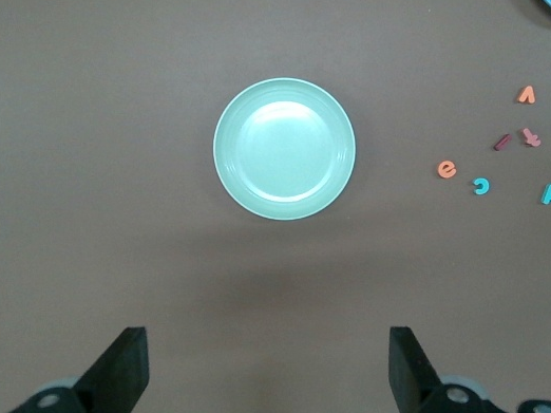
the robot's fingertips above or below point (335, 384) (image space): Above.
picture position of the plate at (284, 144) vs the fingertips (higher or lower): Higher.
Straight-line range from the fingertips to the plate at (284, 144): 0.439 m.
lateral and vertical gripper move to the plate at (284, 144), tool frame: Left 0.006 m, up 0.077 m.
